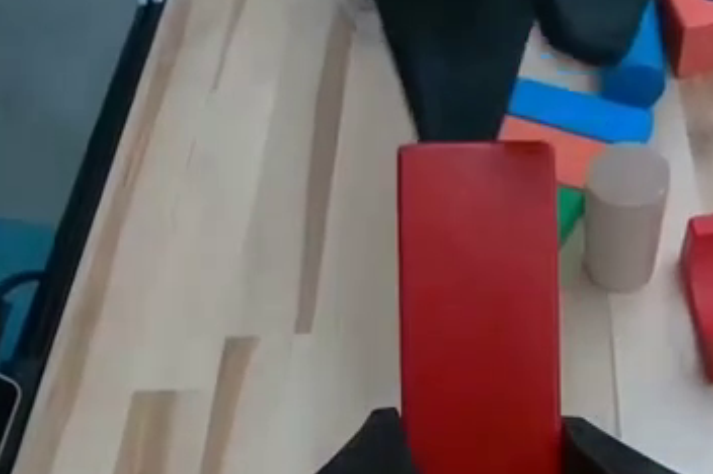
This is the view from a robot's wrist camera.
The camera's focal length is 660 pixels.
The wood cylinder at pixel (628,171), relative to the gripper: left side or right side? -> Right for the wood cylinder at pixel (628,171).
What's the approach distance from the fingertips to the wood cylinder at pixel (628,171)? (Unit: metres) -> 0.147 m.
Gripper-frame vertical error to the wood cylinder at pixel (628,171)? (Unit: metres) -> Go 0.026 m up.
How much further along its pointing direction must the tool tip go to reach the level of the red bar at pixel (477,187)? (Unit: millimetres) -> Around 6 mm forward.
